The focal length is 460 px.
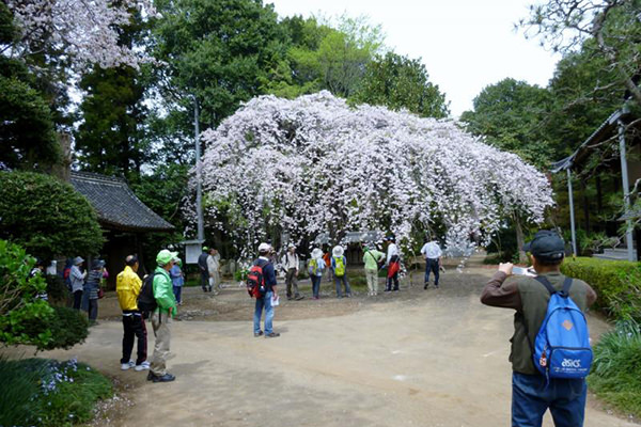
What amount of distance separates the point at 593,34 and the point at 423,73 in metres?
14.0

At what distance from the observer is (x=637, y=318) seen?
6.46 m

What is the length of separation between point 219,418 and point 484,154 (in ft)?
39.0

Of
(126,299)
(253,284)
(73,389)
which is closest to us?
(73,389)

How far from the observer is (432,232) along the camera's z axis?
1379 centimetres

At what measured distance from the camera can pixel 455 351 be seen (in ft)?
23.3

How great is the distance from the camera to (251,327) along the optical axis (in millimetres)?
9742

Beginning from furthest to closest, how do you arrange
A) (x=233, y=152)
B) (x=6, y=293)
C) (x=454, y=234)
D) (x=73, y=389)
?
(x=233, y=152)
(x=454, y=234)
(x=73, y=389)
(x=6, y=293)

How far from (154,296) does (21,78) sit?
11.5ft

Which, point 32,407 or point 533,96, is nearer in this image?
point 32,407

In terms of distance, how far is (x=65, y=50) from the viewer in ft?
43.6

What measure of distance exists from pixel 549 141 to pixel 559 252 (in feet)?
75.5

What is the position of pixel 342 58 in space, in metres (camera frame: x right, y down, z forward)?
(1.32, -9.35, 27.78)

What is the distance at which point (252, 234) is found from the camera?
15.9 metres

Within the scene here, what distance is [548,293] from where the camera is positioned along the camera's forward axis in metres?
2.89

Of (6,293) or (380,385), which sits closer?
(6,293)

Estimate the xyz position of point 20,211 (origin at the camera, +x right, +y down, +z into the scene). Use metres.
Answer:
(-3.35, -0.02, 5.16)

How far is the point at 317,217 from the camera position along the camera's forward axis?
1378 centimetres

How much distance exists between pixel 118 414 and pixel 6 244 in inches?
83.1

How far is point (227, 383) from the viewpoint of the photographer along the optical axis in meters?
5.79

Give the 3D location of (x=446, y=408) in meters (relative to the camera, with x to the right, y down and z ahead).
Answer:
(1.30, 2.02, 4.79)

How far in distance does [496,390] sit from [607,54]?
6262 millimetres

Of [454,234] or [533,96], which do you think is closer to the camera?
[454,234]
